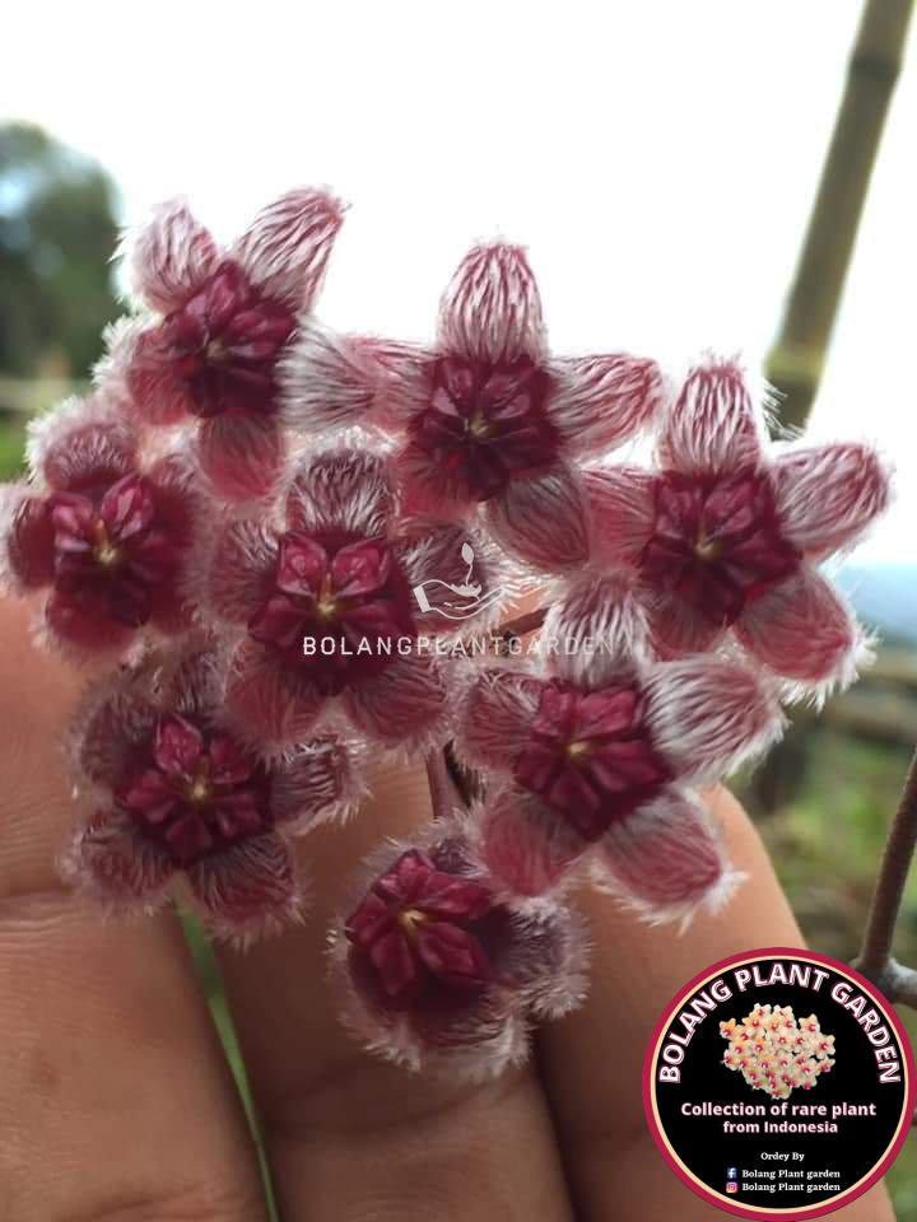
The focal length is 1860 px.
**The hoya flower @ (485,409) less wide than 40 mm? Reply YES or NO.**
YES

